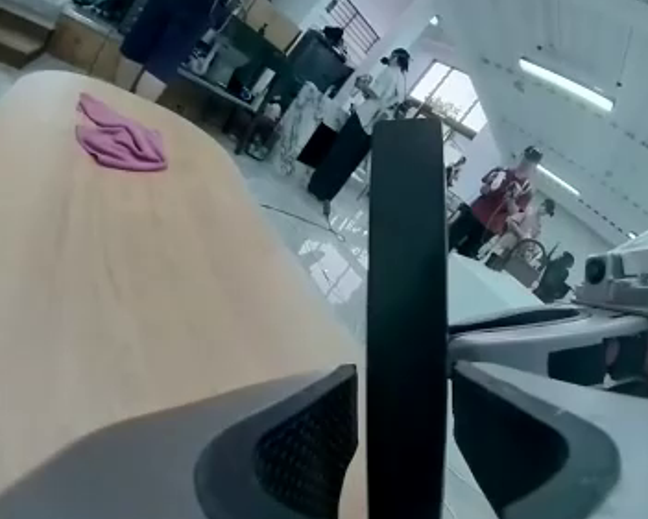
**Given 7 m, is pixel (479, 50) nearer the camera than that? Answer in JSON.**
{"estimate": true}

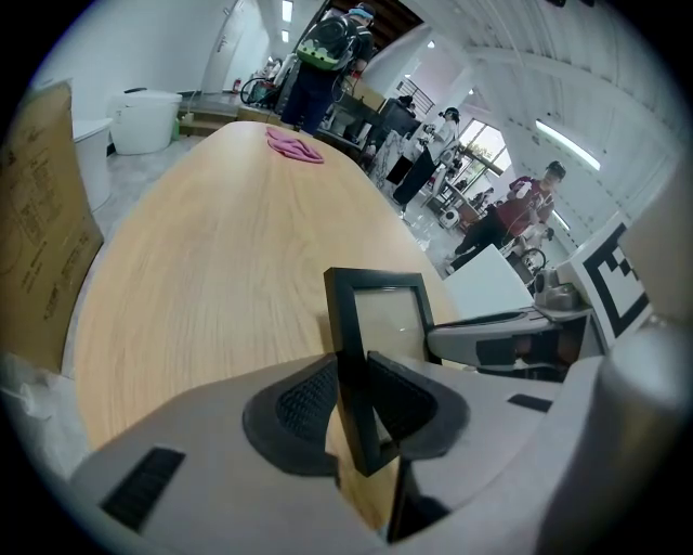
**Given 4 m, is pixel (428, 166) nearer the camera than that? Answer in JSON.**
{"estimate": true}

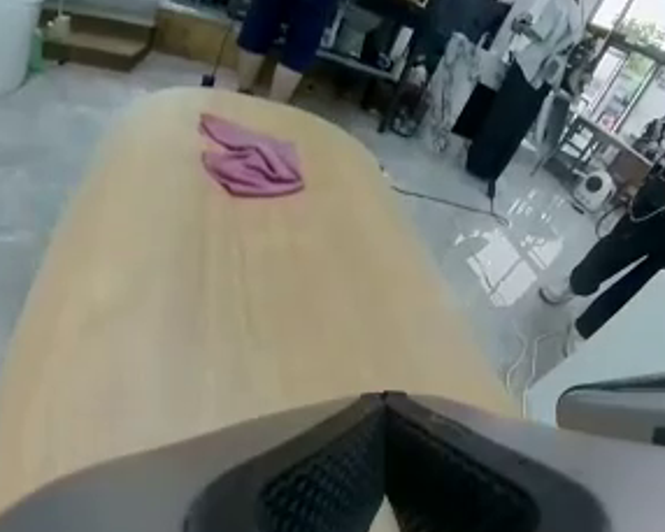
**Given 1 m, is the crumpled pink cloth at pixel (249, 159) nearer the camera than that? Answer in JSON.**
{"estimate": true}

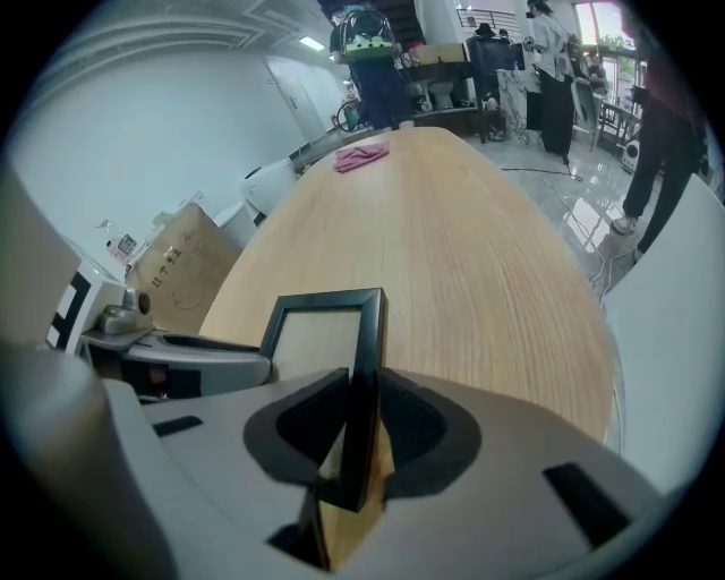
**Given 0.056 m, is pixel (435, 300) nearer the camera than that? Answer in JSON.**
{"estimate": false}

